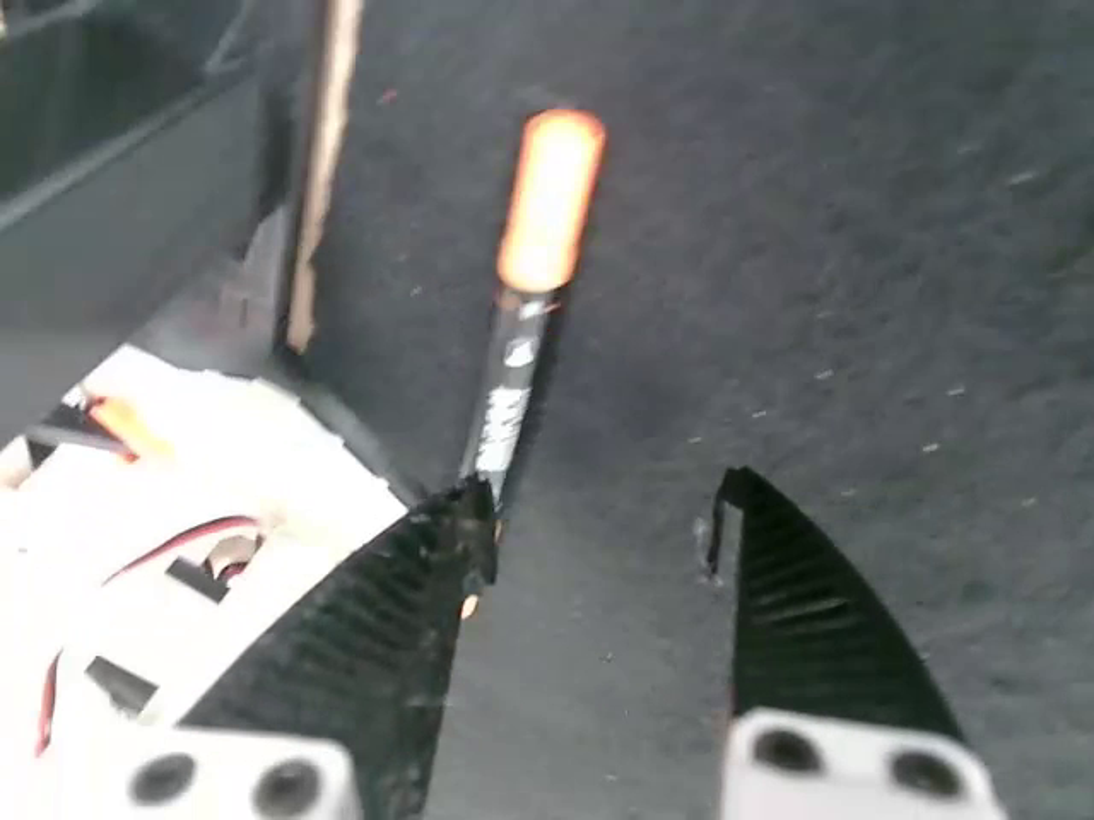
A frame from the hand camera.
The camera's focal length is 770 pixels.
The width of the orange cap at (564, 140) is 1.2 centimetres.
Measured end to end, the orange cap at (564, 140) is approximately 3.0 centimetres.
Seen from the camera, the orange cap at (564, 140) lies at a depth of 11.3 centimetres.
